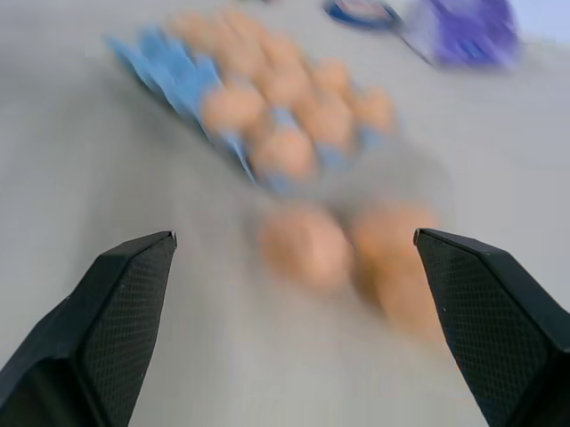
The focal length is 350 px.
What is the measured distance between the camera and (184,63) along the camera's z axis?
11.62 inches

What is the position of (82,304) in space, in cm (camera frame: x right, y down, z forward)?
(-3.5, 1.6, 6.2)

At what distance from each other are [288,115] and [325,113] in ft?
0.088

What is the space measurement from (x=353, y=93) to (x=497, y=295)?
0.233m

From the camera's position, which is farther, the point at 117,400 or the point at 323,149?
the point at 323,149

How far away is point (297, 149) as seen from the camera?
0.232 meters

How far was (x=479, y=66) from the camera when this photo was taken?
454 mm

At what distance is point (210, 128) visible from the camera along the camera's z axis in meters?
0.253

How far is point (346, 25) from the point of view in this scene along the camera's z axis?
1.703ft

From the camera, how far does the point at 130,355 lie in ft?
0.229

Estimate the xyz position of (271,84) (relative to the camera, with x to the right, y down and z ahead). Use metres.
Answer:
(-0.007, -0.099, 0.271)

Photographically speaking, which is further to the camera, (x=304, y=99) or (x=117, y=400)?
(x=304, y=99)

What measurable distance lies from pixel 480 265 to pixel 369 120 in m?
0.203

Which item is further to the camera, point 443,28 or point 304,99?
point 443,28

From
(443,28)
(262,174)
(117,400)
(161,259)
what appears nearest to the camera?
(117,400)

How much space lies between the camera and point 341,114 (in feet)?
0.820

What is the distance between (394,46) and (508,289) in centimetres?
49.4

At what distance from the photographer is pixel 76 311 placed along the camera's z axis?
6.1cm

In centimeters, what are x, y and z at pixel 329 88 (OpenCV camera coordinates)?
(3.9, -9.7, 27.3)

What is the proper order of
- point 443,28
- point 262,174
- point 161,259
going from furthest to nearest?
point 443,28 → point 262,174 → point 161,259

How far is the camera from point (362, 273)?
8.10 inches
